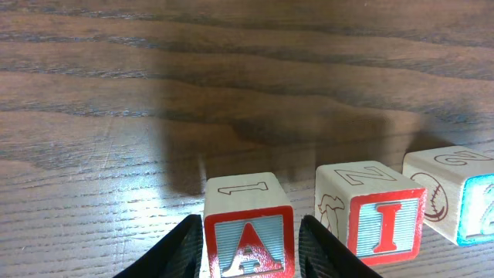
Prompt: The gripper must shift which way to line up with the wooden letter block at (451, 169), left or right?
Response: right

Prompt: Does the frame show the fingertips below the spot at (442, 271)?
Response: no

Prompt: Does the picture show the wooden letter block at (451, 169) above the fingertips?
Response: yes

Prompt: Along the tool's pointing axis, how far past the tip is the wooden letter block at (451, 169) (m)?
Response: 0.011 metres

